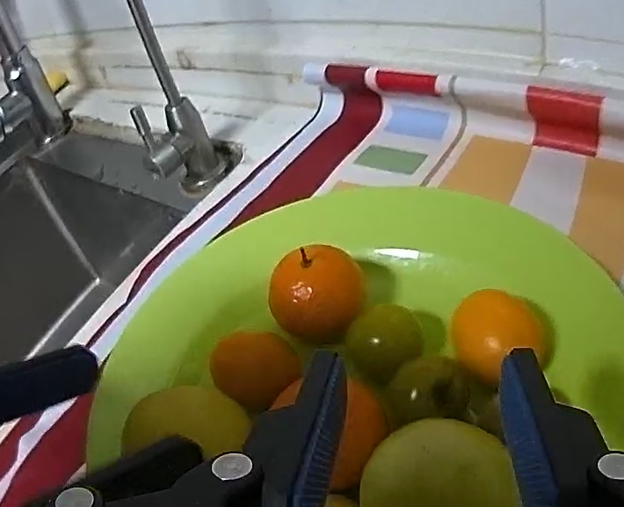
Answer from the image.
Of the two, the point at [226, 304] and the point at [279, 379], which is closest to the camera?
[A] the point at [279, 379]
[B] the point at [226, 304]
[A] the point at [279, 379]
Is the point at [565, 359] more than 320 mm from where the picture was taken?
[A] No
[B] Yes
[A] No
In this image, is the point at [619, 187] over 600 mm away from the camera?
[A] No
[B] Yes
[A] No
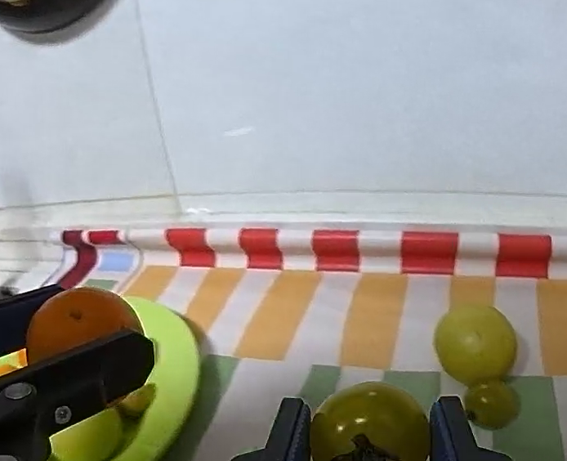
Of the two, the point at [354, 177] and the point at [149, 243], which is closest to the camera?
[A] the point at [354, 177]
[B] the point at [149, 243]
[A] the point at [354, 177]
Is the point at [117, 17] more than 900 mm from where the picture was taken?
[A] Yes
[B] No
[B] No
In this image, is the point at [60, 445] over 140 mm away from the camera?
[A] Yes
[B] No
[A] Yes
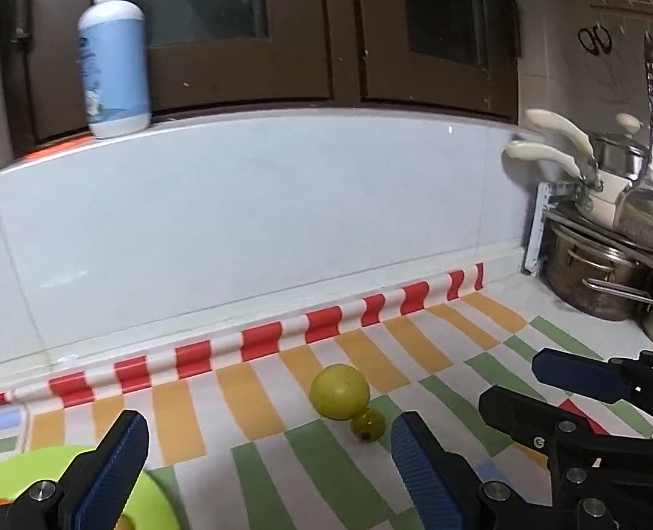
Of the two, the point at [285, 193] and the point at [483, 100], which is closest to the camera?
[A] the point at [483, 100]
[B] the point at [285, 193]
[B] the point at [285, 193]
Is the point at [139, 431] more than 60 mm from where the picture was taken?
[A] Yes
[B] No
[A] Yes
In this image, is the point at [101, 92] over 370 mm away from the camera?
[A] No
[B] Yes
[A] No
